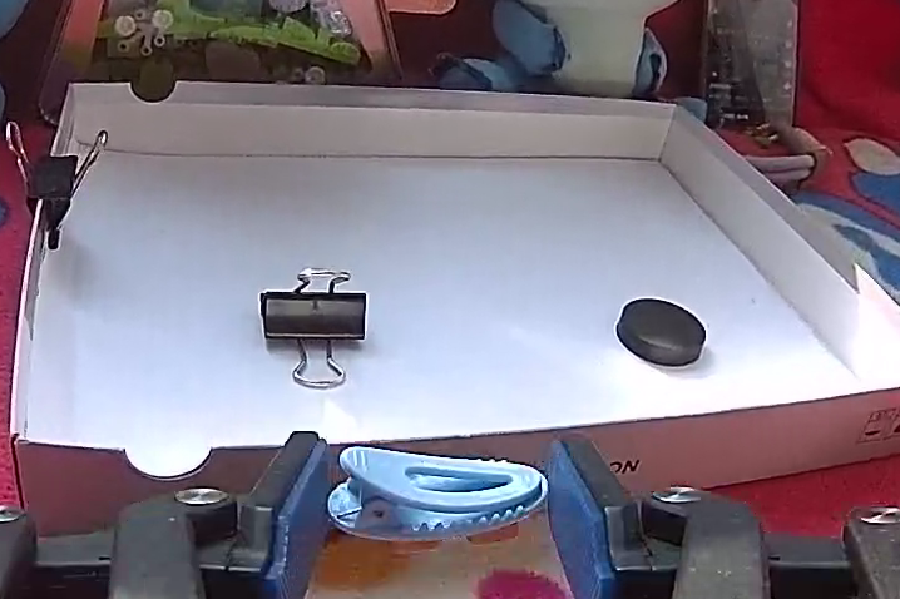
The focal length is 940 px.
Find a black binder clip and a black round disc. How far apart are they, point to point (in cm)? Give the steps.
Black binder clip: at (316, 317), depth ~ 30.0 cm
Black round disc: at (661, 332), depth ~ 33.2 cm
Gap in the image plane ~ 12.0 cm
Depth gap = 33.2 - 30.0 = 3.2 cm
Distance = sqrt(gap in the image plane**2 + depth gap**2) = sqrt(12.0**2 + 3.2**2) = 12.4 cm
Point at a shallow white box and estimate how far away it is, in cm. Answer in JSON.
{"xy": [890, 342], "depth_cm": 32.4}
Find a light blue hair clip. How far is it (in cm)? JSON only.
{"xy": [439, 489], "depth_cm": 14.5}
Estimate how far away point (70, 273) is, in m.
0.308
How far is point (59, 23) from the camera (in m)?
0.403
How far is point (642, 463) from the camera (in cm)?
25.5
